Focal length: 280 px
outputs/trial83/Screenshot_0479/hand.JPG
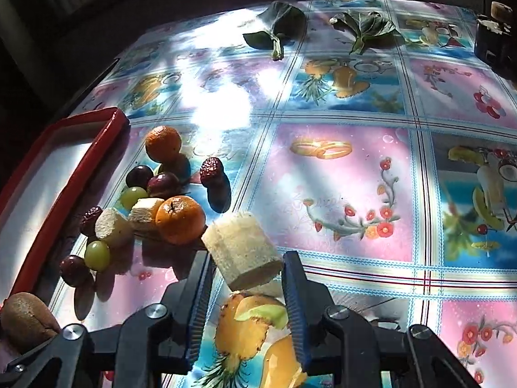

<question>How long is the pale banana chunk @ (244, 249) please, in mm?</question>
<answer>37 millimeters.</answer>
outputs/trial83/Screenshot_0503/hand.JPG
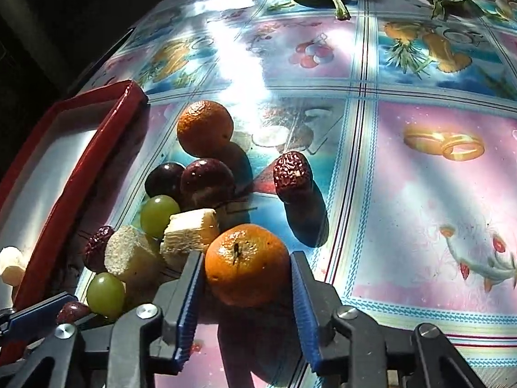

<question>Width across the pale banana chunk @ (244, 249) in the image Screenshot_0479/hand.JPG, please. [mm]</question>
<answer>Approximately 26 millimeters.</answer>
